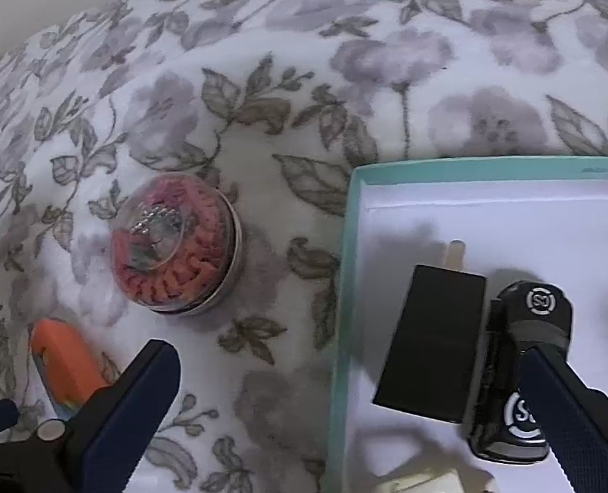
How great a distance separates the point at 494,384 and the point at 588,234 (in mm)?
86

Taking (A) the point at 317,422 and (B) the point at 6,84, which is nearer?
(A) the point at 317,422

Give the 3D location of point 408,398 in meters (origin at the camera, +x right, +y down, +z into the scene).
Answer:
(0.033, 0.049, 0.122)

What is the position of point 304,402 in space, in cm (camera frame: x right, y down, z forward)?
(-0.1, 6.9, 17.4)

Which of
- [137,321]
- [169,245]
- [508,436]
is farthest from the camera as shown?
[137,321]

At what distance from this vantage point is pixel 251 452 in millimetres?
173

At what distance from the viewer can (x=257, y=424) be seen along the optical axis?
0.176 metres

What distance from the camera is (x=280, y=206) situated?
20.8 centimetres

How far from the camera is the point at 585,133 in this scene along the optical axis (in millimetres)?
169

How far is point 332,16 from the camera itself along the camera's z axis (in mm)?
244

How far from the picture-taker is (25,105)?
0.352 meters

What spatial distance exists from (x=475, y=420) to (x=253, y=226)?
5.48 inches

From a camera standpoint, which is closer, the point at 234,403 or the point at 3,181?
the point at 234,403

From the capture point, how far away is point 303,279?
0.192 metres

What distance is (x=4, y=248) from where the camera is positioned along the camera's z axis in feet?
0.910

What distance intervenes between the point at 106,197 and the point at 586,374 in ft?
0.946

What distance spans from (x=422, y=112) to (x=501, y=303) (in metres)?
0.110

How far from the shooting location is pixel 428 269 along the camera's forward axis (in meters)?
0.136

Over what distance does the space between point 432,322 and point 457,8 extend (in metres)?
0.206

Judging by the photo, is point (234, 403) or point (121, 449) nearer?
point (121, 449)

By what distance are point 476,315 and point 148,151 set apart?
0.221 m

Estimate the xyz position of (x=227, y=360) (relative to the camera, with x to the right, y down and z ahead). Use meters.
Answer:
(-0.038, 0.055, 0.191)

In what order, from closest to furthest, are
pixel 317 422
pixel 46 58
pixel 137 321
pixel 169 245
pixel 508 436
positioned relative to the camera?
pixel 508 436 → pixel 317 422 → pixel 169 245 → pixel 137 321 → pixel 46 58
